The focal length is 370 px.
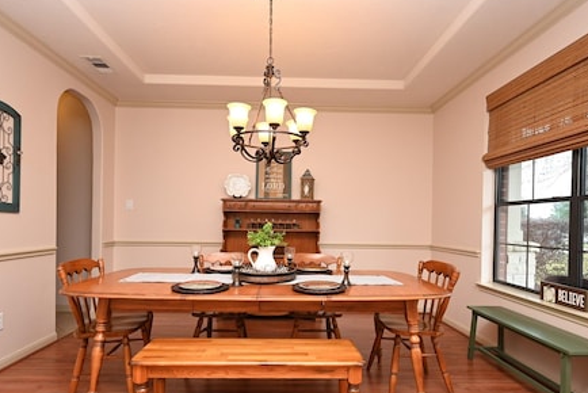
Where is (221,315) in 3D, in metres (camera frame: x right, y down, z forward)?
(-0.62, 1.03, 3.12)

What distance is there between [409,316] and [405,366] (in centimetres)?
98

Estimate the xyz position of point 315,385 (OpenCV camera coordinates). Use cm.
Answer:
(15, 132, 248)

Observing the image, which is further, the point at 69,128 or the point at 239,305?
the point at 69,128

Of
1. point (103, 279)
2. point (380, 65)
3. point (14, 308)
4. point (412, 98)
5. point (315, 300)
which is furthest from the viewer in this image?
point (412, 98)

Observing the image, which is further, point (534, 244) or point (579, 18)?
point (534, 244)

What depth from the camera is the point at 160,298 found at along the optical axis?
1980mm

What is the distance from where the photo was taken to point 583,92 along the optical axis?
7.83 ft

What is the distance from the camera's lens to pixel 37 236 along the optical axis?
319 cm

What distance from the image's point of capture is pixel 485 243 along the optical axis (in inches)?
136

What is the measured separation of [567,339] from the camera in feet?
7.06

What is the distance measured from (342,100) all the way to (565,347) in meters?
3.36

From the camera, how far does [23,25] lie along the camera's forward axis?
2937mm

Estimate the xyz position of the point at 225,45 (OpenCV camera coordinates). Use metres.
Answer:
(-0.61, -1.32, 3.41)

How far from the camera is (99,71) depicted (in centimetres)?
379

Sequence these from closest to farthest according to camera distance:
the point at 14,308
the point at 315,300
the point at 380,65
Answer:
the point at 315,300 < the point at 14,308 < the point at 380,65

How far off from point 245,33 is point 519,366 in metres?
3.29

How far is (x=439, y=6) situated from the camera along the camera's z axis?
2.77 meters

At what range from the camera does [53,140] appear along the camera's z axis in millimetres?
3464

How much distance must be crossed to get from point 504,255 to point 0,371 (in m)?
4.20

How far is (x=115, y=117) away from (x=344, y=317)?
12.2 feet

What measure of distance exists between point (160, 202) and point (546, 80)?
408 cm
